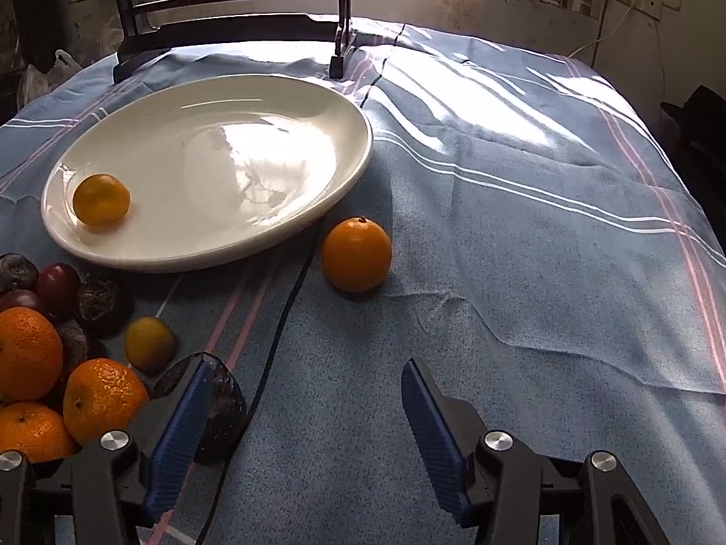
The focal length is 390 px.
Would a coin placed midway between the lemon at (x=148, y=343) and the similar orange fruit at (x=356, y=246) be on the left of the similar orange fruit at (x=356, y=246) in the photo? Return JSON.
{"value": "yes"}
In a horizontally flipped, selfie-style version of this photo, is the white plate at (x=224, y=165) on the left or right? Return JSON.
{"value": "right"}
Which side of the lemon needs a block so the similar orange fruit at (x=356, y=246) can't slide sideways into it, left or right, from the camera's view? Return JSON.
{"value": "right"}
